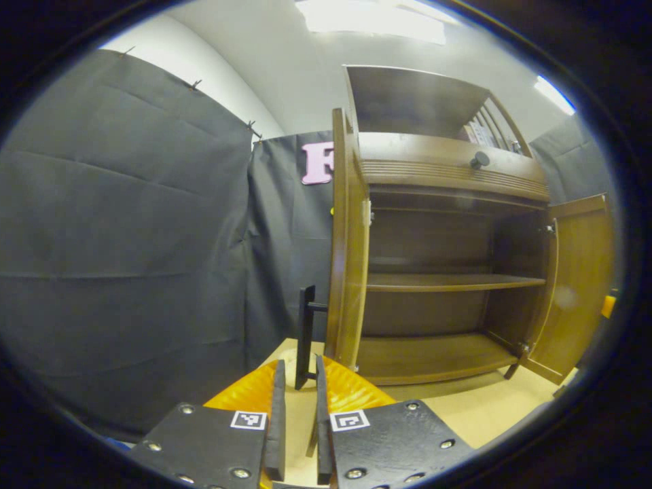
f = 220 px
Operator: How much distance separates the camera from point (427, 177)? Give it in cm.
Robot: 44 centimetres
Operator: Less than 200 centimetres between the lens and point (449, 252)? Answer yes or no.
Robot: Yes
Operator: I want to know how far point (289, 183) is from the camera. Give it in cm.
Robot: 132 centimetres
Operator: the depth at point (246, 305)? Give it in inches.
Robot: 45 inches
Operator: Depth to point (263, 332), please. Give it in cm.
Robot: 113 centimetres
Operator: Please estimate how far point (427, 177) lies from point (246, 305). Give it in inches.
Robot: 45 inches
